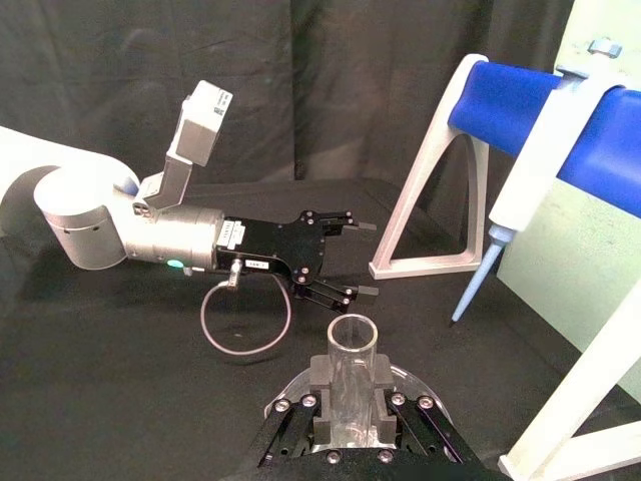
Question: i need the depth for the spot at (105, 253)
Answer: 35.3 centimetres from the camera.

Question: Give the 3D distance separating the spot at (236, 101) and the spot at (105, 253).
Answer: Somewhere around 42.6 centimetres.

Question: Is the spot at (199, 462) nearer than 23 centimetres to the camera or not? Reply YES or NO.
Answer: NO

